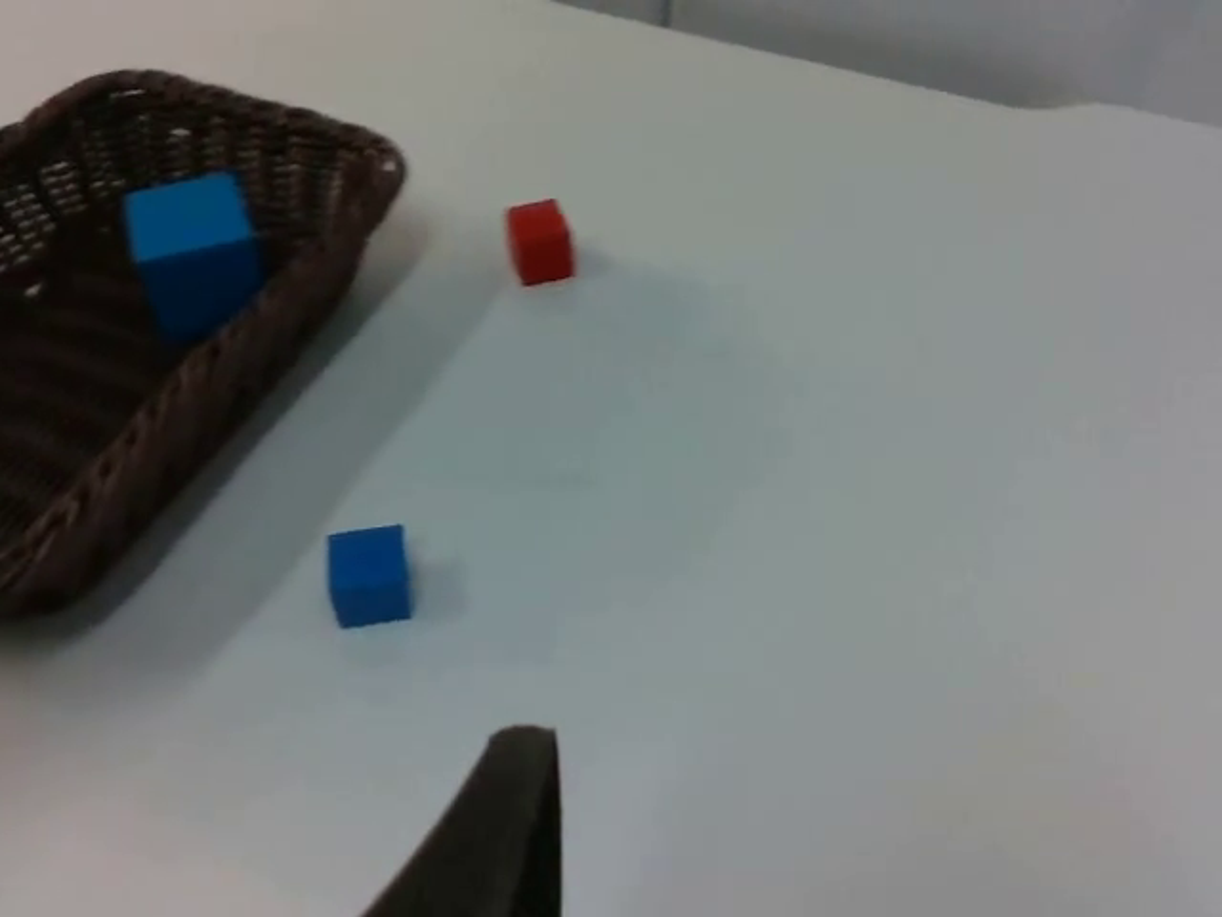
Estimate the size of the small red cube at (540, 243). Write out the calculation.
True span ≈ 4.0 cm
Edge pixels: (532, 202), (548, 281)
Span in pixels = √((548 − 532)² + (281 − 202)²) = 81 px
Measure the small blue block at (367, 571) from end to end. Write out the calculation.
True span ≈ 3.7 cm
Edge pixels: (362, 529), (375, 623)
Span in pixels = √((375 − 362)² + (623 − 529)²) = 95 px
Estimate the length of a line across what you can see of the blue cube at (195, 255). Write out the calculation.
True span ≈ 5.1 cm
Edge pixels: (140, 274), (254, 236)
Span in pixels = √((254 − 140)² + (274 − 236)²) = 120 px
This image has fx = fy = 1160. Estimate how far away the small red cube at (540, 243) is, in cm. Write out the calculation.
Distance from the camera = focal length × true span ÷ span in pixels = 1160 × 4.0 ÷ 81 = 57.3 cm
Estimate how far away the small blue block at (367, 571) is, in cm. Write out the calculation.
Distance from the camera = focal length × true span ÷ span in pixels = 1160 × 3.7 ÷ 95 = 45.2 cm
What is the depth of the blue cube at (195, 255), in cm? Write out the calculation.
Distance from the camera = focal length × true span ÷ span in pixels = 1160 × 5.1 ÷ 120 = 49.3 cm
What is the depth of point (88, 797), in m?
0.413
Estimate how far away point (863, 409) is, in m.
0.537
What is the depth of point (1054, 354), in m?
0.562
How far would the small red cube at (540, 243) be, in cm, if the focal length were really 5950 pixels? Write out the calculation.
Distance from the camera = focal length × true span ÷ span in pixels = 5950 × 4.0 ÷ 81 = 293.8 cm
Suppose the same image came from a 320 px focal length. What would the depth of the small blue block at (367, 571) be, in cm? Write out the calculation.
Distance from the camera = focal length × true span ÷ span in pixels = 320 × 3.7 ÷ 95 = 12.5 cm
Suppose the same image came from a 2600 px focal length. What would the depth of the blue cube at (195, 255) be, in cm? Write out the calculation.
Distance from the camera = focal length × true span ÷ span in pixels = 2600 × 5.1 ÷ 120 = 110.5 cm
